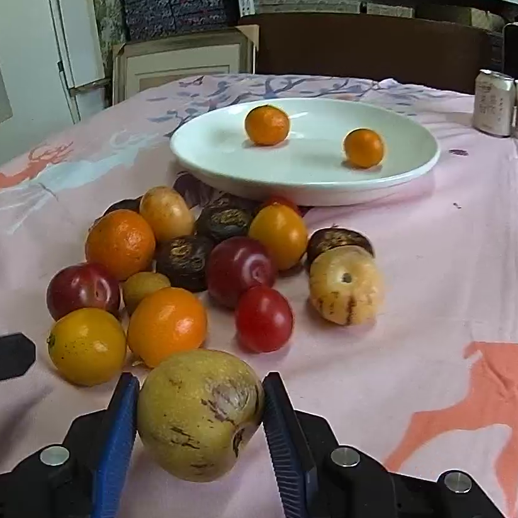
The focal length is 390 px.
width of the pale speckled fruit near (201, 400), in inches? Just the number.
1.4

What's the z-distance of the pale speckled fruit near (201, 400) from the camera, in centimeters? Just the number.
10.4

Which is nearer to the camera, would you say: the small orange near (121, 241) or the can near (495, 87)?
small orange

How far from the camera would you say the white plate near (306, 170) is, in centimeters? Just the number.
32.9

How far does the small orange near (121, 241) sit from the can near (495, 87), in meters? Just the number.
0.524

